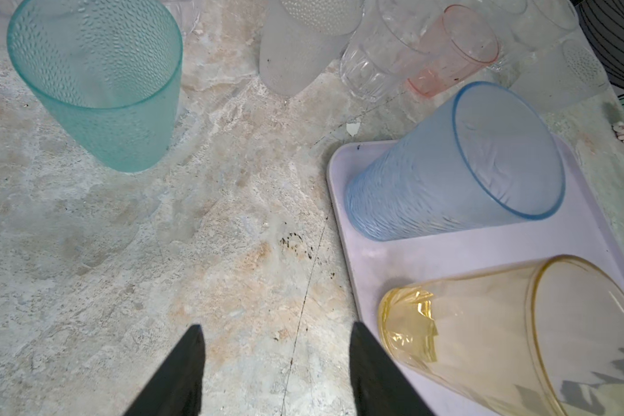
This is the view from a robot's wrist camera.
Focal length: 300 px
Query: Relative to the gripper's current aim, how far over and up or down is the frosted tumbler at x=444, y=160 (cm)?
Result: 9.7 right; 1.3 up
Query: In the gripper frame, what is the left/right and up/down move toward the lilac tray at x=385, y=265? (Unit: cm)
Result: 10.5 right; 11.9 down
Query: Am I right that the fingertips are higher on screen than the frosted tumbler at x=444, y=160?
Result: no
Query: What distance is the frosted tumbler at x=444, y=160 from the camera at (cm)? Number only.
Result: 17.0
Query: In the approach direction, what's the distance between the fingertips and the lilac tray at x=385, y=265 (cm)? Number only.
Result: 15.1
